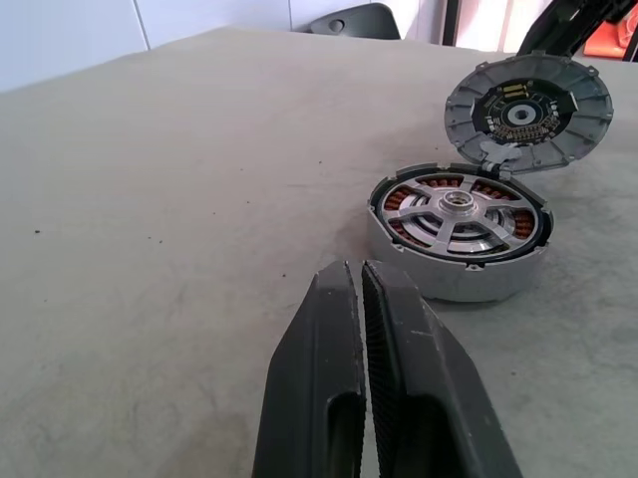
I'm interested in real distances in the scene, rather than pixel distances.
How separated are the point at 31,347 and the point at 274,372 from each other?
17.3 cm

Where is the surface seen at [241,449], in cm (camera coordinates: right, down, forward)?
(-2.6, 7.6, 14.2)

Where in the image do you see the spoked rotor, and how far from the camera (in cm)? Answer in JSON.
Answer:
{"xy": [462, 212], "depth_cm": 20.6}

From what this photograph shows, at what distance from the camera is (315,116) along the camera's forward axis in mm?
395

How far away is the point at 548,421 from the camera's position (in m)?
0.143

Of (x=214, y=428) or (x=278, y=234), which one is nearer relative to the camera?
(x=214, y=428)

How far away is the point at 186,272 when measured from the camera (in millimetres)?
219

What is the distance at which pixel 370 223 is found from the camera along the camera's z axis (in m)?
0.212

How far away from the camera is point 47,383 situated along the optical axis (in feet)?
0.546

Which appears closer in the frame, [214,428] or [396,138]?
[214,428]

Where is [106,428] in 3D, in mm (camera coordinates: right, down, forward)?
(-79, 72, 150)

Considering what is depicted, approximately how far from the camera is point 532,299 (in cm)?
19.1

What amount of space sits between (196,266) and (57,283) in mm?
76

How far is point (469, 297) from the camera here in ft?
0.609

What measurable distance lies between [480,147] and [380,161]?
0.281 ft

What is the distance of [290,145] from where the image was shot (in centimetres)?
34.2

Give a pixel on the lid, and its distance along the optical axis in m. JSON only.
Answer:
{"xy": [528, 101], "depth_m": 0.236}

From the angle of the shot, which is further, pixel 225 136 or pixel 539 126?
pixel 225 136

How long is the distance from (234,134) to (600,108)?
278 mm

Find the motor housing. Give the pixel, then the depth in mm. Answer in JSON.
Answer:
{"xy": [460, 234], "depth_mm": 197}
